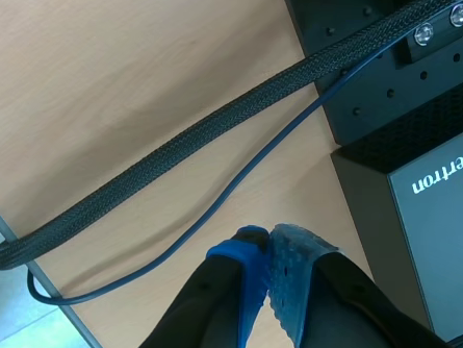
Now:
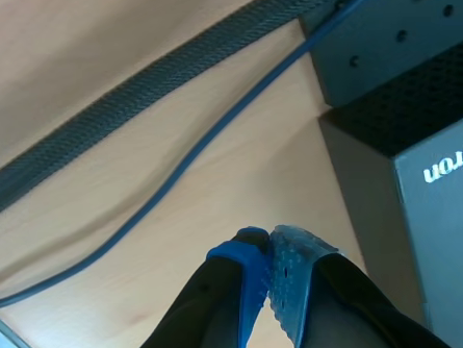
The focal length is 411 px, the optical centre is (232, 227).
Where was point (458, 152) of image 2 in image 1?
[436, 171]
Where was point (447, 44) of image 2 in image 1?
[425, 98]
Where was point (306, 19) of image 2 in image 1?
[320, 82]
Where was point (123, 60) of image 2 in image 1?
[189, 111]
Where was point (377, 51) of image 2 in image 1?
[372, 104]
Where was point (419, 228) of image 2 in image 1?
[413, 230]
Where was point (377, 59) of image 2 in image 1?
[373, 110]
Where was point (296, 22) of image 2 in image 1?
[312, 84]
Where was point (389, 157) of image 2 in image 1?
[386, 174]
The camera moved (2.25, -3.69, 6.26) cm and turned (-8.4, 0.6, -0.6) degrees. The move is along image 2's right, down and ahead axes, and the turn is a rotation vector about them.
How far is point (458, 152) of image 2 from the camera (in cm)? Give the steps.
In image 1: (436, 171)
Lens distortion: small
Corrected for the turn = (436, 171) rotated by (8.4, -0.6, 0.6) degrees = (438, 111)
Shift in y = 111 − 152 = -41 px
Pixels from centre = 111 − 227 = -116 px
Depth = (focal length × move down − pixels from centre × move ahead) / shift = (411 × (-3.69) − (-116) × 6.26) / (-41) = (-1516.59 − (-726.16)) / (-41) = -790.43 / (-41) = 19.3 cm
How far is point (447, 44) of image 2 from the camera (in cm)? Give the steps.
In image 1: (425, 98)
Lens distortion: small
Corrected for the turn = (425, 98) rotated by (8.4, -0.6, 0.6) degrees = (433, 31)
Shift in x = 433 − 447 = -14 px
Pixels from centre = 433 − 232 = 201 px
Depth = (focal length × move right − pixels from centre × move ahead) / shift = (411 × 2.25 − 201 × 6.26) / (-14) = (924.75 − 1258.26) / (-14) = -333.51 / (-14) = 23.8 cm
